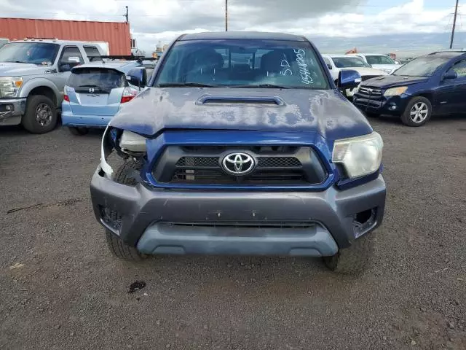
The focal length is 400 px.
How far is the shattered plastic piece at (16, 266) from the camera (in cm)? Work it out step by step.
Edges: (9, 267), (24, 265)
Real size ≈ 11.5 cm
Size in pixels = √((24 − 9)² + (267 − 265)²) = 15 px
Distance from the camera = focal length × real size / size in pixels = 400 × 11.5 / 15 = 306.7 cm
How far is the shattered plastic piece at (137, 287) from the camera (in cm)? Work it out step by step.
Edges: (127, 291), (145, 282)
Real size ≈ 15.3 cm
Size in pixels = √((145 − 127)² + (291 − 282)²) = 20 px
Distance from the camera = focal length × real size / size in pixels = 400 × 15.3 / 20 = 306.0 cm
